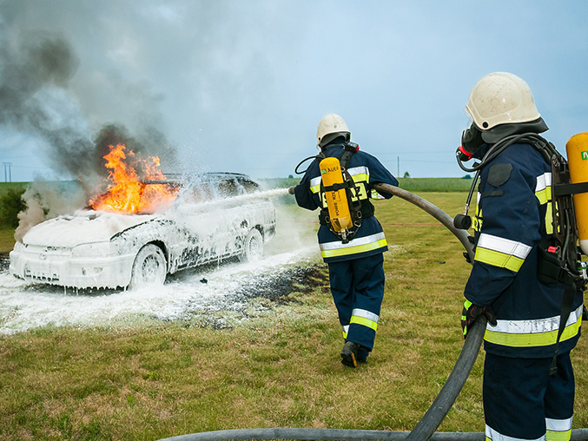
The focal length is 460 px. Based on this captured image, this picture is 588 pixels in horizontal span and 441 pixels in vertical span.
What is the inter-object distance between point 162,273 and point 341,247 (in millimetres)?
3405

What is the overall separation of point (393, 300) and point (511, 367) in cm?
389

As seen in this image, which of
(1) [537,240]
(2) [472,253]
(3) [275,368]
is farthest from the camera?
(3) [275,368]

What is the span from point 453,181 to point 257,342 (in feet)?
156

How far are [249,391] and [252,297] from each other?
9.47 ft

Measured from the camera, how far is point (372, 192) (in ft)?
14.0

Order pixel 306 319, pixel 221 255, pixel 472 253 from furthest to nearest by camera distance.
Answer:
pixel 221 255
pixel 306 319
pixel 472 253

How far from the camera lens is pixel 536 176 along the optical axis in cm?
210

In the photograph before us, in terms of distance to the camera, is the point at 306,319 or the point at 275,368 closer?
the point at 275,368

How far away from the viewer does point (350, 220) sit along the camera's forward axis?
3.99 meters

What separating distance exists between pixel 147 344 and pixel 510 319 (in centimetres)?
349

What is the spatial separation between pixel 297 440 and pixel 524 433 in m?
1.29

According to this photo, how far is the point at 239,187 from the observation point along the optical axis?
841cm

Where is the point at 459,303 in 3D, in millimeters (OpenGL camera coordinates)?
(2129, -1071, -5896)

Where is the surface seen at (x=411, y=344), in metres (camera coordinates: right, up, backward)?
(1.15, -1.21, -4.47)

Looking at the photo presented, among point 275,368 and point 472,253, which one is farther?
point 275,368

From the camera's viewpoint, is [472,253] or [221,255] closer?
[472,253]

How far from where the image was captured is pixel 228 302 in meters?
6.07

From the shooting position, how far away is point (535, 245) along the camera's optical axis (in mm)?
2145

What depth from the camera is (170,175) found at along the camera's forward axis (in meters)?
8.11

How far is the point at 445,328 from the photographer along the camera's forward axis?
16.0 ft

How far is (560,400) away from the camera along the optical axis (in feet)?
7.57

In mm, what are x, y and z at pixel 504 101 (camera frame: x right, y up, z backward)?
(1059, 602, -2302)
